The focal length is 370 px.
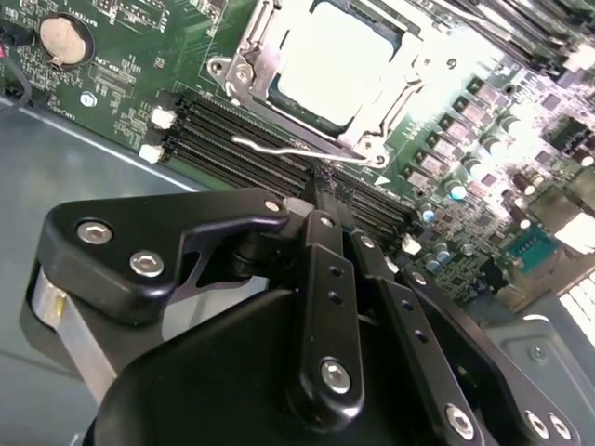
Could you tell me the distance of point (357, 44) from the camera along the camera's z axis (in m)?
0.16

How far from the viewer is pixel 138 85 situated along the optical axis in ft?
0.59

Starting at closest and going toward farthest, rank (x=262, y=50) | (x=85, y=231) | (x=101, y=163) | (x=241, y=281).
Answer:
(x=85, y=231) < (x=241, y=281) < (x=262, y=50) < (x=101, y=163)

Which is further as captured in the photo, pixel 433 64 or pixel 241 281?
pixel 433 64

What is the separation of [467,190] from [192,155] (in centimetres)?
15.1

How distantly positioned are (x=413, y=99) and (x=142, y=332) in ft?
0.51

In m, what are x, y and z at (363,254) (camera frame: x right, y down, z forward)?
(0.021, 0.010, 0.115)

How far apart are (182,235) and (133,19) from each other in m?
0.13

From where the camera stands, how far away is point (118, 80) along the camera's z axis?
0.18m

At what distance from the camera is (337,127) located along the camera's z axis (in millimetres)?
184

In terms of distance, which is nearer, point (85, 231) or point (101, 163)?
point (85, 231)

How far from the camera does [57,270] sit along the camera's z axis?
0.07m

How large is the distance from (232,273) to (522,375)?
0.08 meters

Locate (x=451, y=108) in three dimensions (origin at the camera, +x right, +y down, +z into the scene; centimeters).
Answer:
(7.6, -5.5, 18.0)

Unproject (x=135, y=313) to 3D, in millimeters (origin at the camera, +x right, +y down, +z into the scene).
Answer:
(-30, 17, 68)

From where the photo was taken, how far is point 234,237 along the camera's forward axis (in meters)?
0.10

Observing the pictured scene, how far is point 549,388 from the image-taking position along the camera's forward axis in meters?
0.17

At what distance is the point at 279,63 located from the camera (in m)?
0.17

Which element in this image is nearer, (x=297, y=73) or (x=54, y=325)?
(x=54, y=325)

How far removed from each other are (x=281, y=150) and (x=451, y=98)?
0.287 ft

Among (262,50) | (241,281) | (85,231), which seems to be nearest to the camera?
(85,231)

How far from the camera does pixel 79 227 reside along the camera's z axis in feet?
0.23

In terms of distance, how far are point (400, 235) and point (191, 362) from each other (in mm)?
169
